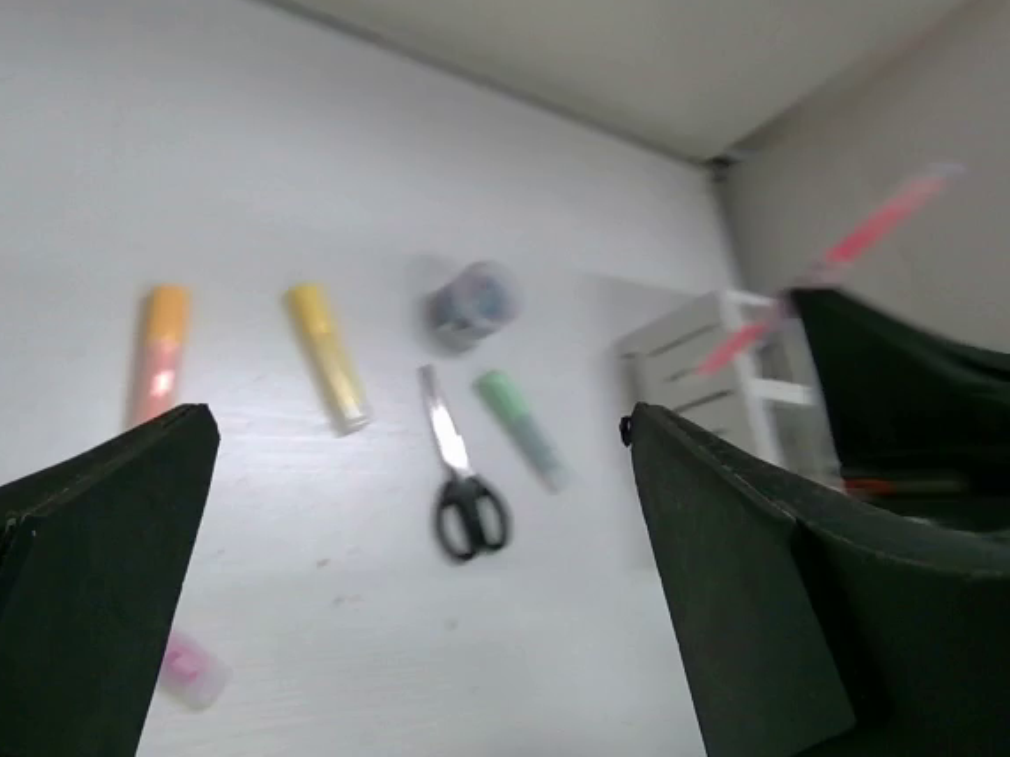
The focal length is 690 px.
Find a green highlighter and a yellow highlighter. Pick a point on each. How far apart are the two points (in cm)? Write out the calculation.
Green highlighter: at (497, 389), depth ~ 58.2 cm
Yellow highlighter: at (315, 328), depth ~ 51.2 cm
Gap across the image ~ 14.8 cm
Depth gap = 58.2 - 51.2 = 7.0 cm
Distance = sqrt(gap across the image**2 + depth gap**2) = sqrt(14.8**2 + 7.0**2) = 16.4 cm
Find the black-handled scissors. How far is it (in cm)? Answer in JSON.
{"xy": [469, 501], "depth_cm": 53.6}
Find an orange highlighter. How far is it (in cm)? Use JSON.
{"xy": [167, 315], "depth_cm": 45.4}
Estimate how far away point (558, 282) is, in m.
0.690
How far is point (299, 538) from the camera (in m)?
0.463
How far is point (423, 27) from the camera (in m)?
0.696
